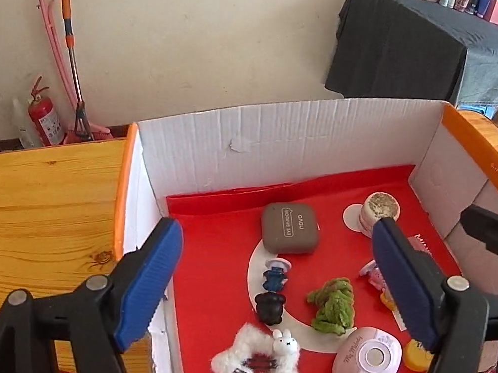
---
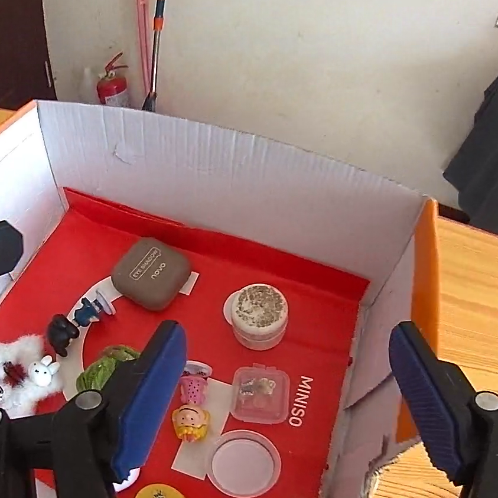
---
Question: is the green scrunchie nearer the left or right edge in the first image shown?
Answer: Right

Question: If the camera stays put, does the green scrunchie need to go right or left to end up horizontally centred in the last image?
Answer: Right

